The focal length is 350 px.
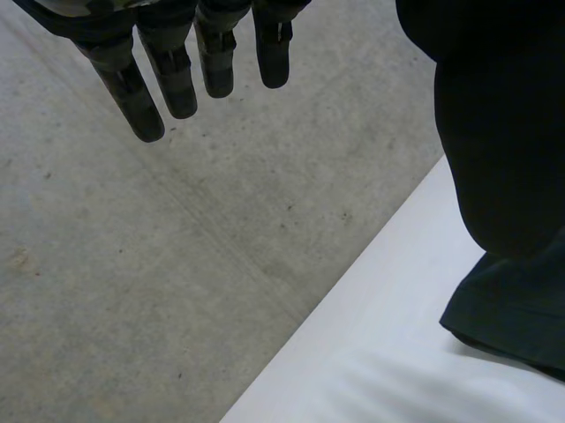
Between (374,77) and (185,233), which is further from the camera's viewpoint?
(374,77)

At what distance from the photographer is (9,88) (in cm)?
57.5

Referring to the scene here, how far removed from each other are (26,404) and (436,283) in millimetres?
597

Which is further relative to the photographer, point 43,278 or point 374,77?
point 374,77

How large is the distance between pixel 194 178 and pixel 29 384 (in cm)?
40.4

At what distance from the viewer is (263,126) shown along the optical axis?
693mm

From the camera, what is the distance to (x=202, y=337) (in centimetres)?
58.8

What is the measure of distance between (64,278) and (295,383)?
15.56 inches

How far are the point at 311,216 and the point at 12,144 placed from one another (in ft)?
1.727

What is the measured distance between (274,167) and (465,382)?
1.652 ft

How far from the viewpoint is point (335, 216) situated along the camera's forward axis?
2.300ft

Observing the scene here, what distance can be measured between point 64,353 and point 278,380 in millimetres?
332

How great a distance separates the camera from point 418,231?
0.552 m

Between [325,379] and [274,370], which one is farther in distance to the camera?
[274,370]

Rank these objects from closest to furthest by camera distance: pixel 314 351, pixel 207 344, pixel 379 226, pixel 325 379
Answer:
1. pixel 325 379
2. pixel 314 351
3. pixel 207 344
4. pixel 379 226

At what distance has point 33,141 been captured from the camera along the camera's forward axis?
22.48 inches

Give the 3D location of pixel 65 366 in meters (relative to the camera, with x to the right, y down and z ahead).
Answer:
(-0.333, 0.233, 0.526)

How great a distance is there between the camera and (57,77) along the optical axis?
23.62 inches

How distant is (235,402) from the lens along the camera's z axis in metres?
0.582

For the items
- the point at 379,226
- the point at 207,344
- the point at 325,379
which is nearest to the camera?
the point at 325,379

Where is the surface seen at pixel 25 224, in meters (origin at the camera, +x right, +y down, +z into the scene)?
(-0.410, 0.016, 0.545)

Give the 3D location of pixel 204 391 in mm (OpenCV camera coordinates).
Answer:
(-132, 296, 573)

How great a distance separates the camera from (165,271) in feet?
1.940
